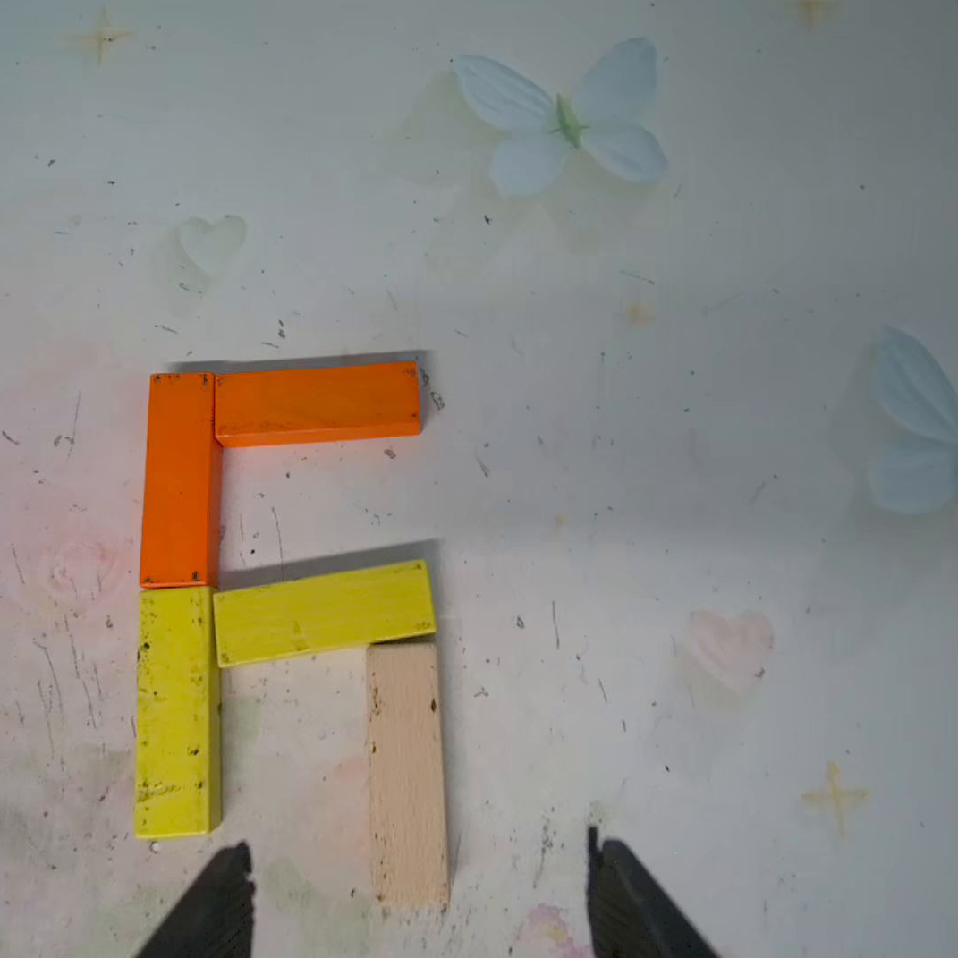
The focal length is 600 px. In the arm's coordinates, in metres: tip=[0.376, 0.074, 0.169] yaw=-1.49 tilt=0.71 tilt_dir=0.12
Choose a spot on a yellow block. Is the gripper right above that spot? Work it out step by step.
Yellow block: at (352, 608)
Spot straight below the gripper: (421, 764)
Gap right in the picture: about -0.029 m
Gap up in the picture: about 0.055 m
Picture right, in the arm's axes = (cos(yaw), sin(yaw)) = (cos(-1.49), sin(-1.49)) = (0.081, -0.997)
Picture up, in the arm's axes = (-sin(yaw), cos(yaw)) = (0.997, 0.081)
Move = gap right * picture right + gap up * picture up = -0.029 * (0.081, -0.997) + 0.055 * (0.997, 0.081) = (0.052, 0.033) m
New position = tip + move = (0.376, 0.074) + (0.052, 0.033) = (0.428, 0.107) m
Distance to move = sqrt(0.052^2 + 0.033^2) = 0.062 m
Lined up (within 0.02 m)? 0.062 >= 0.02, so no
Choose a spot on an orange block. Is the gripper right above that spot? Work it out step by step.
Orange block: at (352, 400)
Spot straight below the gripper: (421, 764)
Gap right in the picture: about -0.031 m
Gap up in the picture: about 0.142 m
Picture right, in the arm's axes = (cos(yaw), sin(yaw)) = (cos(-1.49), sin(-1.49)) = (0.081, -0.997)
Picture up, in the arm's axes = (-sin(yaw), cos(yaw)) = (0.997, 0.081)
Move = gap right * picture right + gap up * picture up = -0.031 * (0.081, -0.997) + 0.142 * (0.997, 0.081) = (0.139, 0.042) m
New position = tip + move = (0.376, 0.074) + (0.139, 0.042) = (0.515, 0.116) m
Distance to move = sqrt(0.139^2 + 0.042^2) = 0.145 m
Lined up (within 0.02 m)? 0.145 >= 0.02, so no
